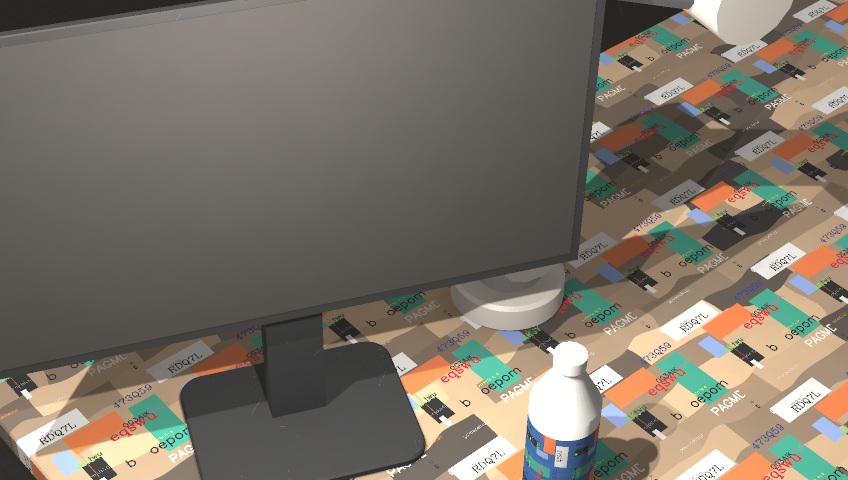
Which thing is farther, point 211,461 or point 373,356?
point 373,356

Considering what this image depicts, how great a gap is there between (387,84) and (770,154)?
0.741 m

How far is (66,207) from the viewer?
4.014 ft

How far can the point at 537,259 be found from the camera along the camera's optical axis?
1.434 meters

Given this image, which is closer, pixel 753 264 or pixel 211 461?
pixel 211 461

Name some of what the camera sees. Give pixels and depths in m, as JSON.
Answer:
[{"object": "bottle", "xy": [563, 419], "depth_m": 1.309}]

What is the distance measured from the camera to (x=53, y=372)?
60.42 inches

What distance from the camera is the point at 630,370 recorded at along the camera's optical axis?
154.7 cm

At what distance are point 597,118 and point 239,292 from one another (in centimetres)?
69.1

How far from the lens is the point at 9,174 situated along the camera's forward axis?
1.186 m

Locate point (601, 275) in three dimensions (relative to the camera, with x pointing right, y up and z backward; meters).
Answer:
(0.198, -0.040, -1.657)

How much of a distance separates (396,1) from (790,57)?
37.27 inches

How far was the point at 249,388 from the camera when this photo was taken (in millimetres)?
1508

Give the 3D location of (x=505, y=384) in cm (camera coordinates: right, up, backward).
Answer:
(8.4, -14.9, -153.0)

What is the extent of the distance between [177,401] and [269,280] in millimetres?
233

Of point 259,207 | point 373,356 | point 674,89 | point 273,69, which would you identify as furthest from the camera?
point 674,89

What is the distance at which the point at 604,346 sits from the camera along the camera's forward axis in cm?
157.3

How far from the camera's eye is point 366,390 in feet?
4.946
